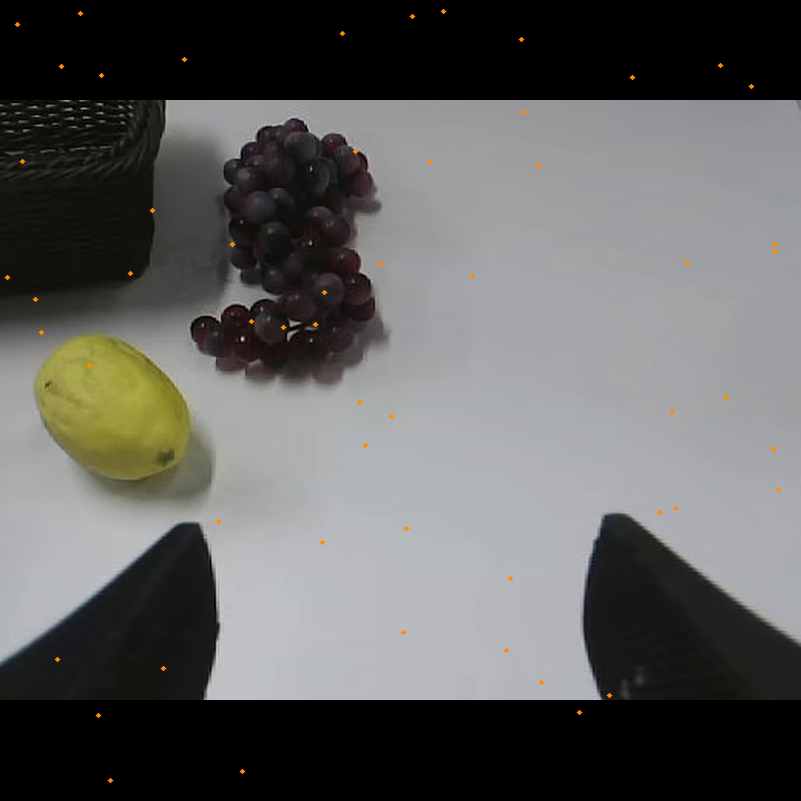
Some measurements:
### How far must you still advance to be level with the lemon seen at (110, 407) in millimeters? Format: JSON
{"estimate_mm": 238}

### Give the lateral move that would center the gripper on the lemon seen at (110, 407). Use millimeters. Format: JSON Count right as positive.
{"right_mm": -137}

